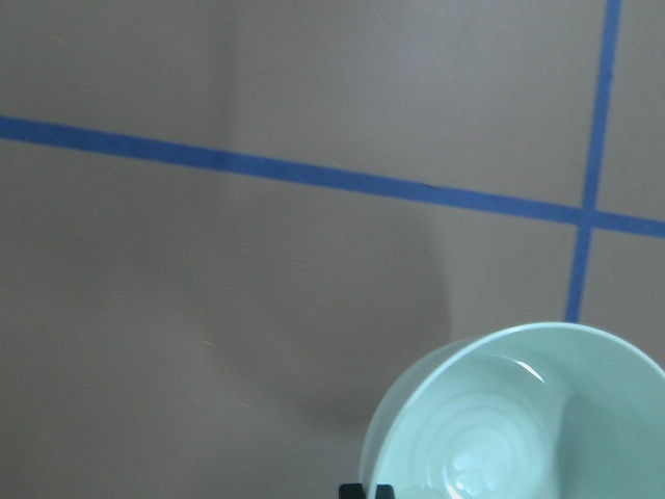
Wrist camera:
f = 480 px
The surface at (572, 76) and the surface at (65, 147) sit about twenty-six centimetres from each other.
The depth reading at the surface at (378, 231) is twenty-five centimetres.
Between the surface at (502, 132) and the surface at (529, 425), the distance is fifteen centimetres.
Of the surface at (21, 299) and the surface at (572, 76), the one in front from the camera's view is the surface at (21, 299).
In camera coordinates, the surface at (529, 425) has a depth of twenty-three centimetres.
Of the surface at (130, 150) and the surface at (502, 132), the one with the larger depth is the surface at (502, 132).
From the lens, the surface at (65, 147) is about twenty-two centimetres away.
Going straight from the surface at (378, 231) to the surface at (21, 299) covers seventeen centimetres.
